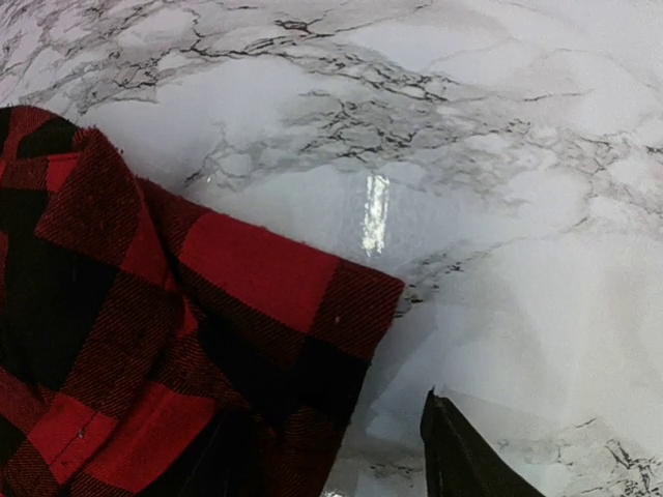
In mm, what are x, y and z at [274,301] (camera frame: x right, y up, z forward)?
(-11, -13, 79)

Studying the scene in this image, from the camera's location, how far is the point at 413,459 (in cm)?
9.6

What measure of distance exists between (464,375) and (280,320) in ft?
0.194

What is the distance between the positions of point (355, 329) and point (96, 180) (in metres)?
0.068

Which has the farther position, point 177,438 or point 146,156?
point 146,156

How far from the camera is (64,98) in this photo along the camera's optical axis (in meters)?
0.135

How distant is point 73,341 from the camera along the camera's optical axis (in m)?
0.069

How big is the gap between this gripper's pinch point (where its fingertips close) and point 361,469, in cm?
2.2

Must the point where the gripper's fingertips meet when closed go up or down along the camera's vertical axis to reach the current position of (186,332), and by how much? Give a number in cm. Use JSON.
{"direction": "up", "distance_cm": 2.9}

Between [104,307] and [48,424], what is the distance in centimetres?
4.2

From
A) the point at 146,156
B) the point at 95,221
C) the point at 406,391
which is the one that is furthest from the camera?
the point at 146,156

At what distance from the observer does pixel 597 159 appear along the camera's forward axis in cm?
9.5

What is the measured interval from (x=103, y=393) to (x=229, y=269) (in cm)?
4.8

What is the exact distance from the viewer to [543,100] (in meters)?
0.100

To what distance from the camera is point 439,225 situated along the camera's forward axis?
0.102 meters

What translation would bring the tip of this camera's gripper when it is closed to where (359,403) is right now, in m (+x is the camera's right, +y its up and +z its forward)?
(0.010, 0.004, 0.007)

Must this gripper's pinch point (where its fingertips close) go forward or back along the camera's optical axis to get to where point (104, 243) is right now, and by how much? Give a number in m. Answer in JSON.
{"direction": "back", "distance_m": 0.021}

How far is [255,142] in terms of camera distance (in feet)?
0.375

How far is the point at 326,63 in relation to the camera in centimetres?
11.4

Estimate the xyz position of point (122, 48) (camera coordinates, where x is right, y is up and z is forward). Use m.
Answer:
(-0.094, 0.093, 0.132)

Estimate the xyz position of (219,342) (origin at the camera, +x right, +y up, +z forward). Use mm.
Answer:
(-27, -25, 87)

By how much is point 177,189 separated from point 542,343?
131 mm

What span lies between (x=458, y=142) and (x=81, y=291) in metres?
0.113

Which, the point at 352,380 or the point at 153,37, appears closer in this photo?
the point at 352,380

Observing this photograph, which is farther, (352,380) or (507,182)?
(507,182)

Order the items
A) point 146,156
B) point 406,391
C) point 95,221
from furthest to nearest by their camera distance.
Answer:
point 146,156, point 406,391, point 95,221

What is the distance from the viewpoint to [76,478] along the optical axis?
7.3 centimetres
